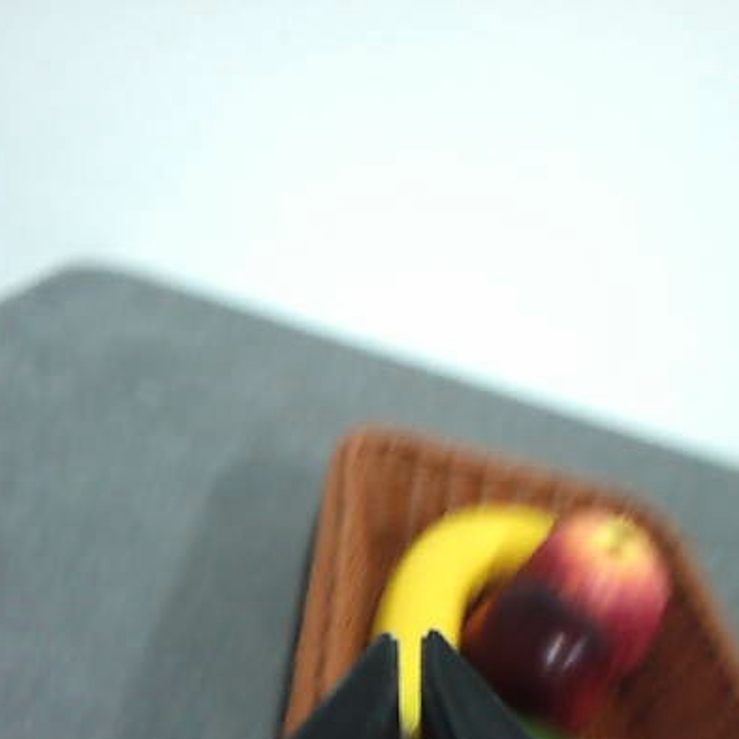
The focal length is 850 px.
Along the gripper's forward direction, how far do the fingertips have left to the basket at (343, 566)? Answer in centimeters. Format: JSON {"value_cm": 20.2}
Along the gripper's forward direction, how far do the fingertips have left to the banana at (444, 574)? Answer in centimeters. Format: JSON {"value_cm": 23.6}
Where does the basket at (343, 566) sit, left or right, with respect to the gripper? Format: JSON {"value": "left"}
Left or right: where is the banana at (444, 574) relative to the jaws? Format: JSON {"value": "right"}
